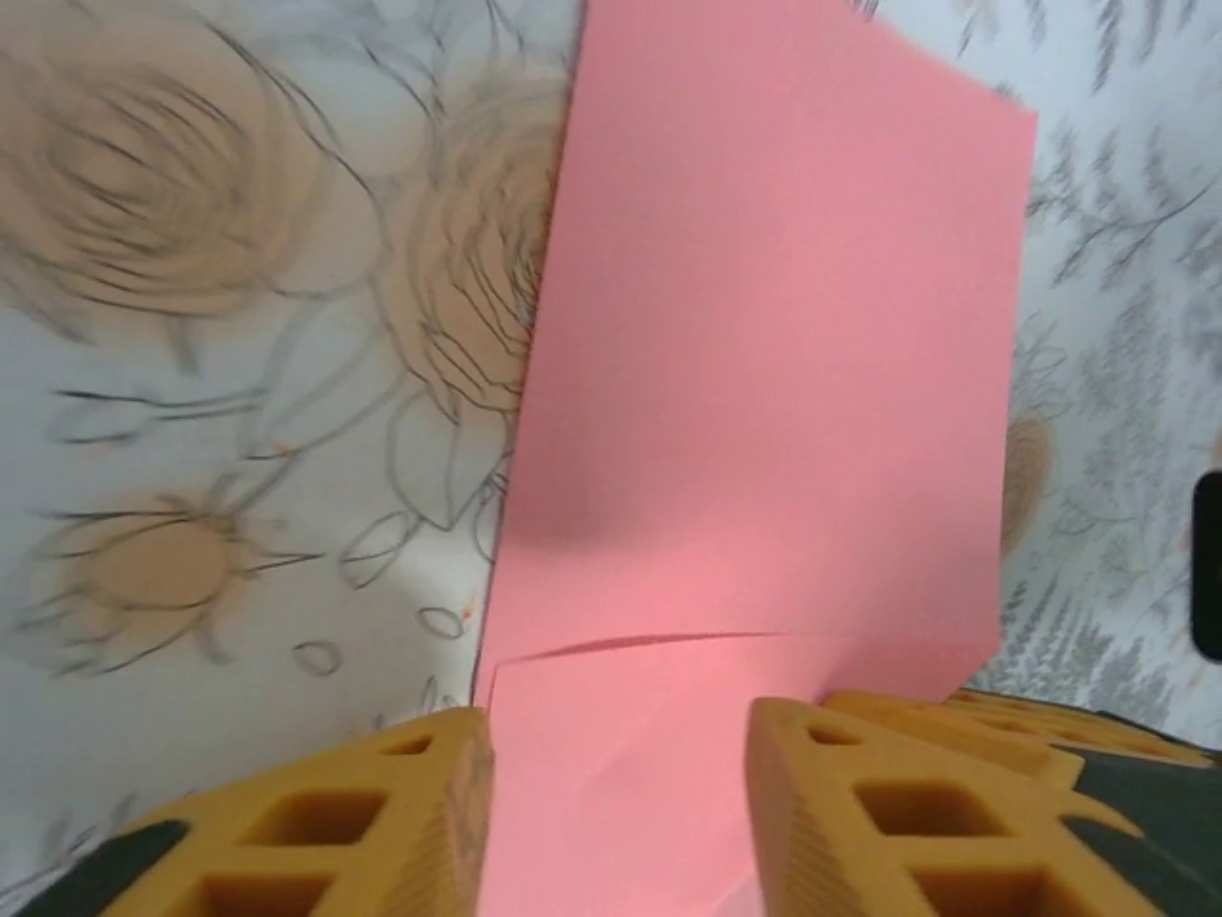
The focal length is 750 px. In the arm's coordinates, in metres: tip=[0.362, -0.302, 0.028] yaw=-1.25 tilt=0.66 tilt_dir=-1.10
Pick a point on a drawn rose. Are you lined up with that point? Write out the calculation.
Drawn rose: pixel (176, 190)
Spot straight below the gripper: (534, 665)
Offset right in the picture ≈ -0.034 m
Offset up in the picture ≈ 0.066 m
Picture right, in the arm's axes = (cos(yaw), sin(yaw)) = (cos(-1.25), sin(-1.25)) = (0.315, -0.949)
Picture up, in the arm's axes = (-sin(yaw), cos(yaw)) = (0.949, 0.315)
Move = offset right × picture right + offset up × picture up = -0.034 × (0.315, -0.949) + 0.066 × (0.949, 0.315) = (0.052, 0.053) m
Target = tip + move = (0.362, -0.302) + (0.052, 0.053) = (0.414, -0.249) m
Length of the move = √(0.052² + 0.053²) = 0.074 m
Lined up (within 0.02 m)? 0.074 ≥ 0.02, so no
